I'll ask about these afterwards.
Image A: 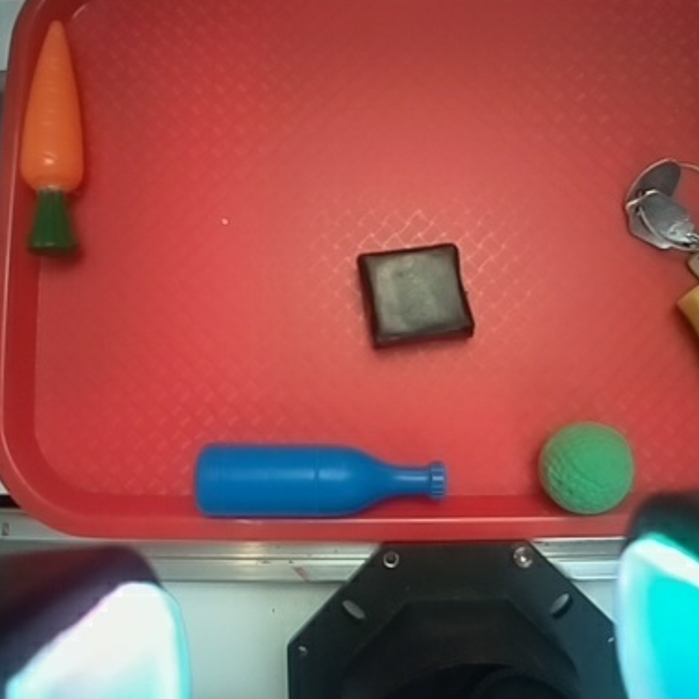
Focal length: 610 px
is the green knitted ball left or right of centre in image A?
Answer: Right.
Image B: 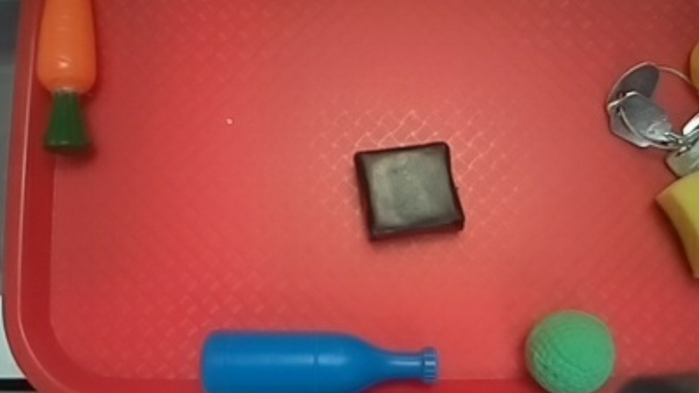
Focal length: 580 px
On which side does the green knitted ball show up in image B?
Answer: Right.
